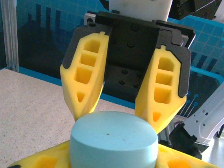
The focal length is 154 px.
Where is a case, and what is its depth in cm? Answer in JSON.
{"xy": [114, 151], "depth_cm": 5.6}
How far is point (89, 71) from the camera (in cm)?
9.9
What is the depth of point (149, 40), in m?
0.127
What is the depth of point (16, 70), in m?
0.761
